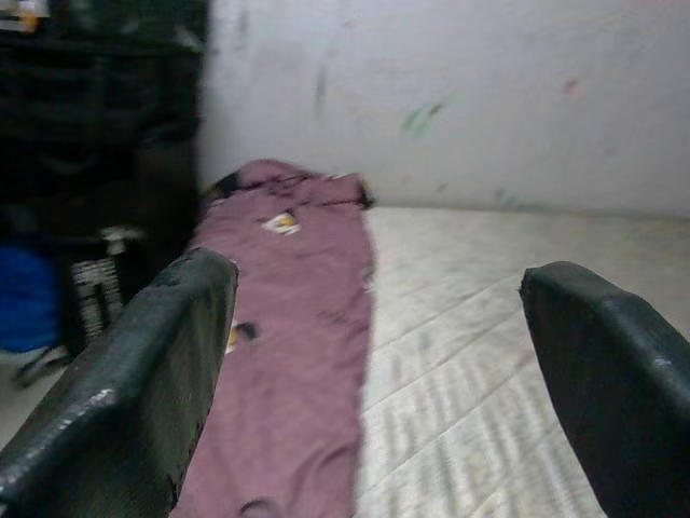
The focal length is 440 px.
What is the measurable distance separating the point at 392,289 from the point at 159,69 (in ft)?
2.275

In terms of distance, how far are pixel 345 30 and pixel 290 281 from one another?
76.6cm

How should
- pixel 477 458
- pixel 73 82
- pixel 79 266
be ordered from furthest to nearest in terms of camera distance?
pixel 79 266
pixel 73 82
pixel 477 458

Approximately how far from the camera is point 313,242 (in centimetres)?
103.9

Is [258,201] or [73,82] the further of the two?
[258,201]

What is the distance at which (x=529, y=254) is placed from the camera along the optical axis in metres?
1.124

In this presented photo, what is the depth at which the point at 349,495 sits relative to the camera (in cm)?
47.7

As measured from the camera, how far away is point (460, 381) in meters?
0.689

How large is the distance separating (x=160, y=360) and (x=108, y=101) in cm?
105.3

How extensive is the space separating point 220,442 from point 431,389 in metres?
0.315

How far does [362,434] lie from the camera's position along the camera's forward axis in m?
0.560

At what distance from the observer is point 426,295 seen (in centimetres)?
91.6

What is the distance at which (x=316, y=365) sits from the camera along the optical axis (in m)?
0.668

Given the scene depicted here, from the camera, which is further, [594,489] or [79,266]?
[79,266]

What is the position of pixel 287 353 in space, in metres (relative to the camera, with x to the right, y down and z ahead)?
(-0.094, 0.153, 0.690)

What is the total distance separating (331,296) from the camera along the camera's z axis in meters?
0.846

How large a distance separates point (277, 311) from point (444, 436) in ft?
1.176

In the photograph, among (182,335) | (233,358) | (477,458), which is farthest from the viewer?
(233,358)

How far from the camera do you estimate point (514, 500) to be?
1.677 ft

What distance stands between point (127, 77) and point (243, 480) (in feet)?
2.754

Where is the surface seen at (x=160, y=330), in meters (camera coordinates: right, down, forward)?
(-0.028, 0.011, 0.065)

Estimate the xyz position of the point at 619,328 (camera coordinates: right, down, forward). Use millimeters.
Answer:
(43, 11, 69)

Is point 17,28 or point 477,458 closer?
point 477,458
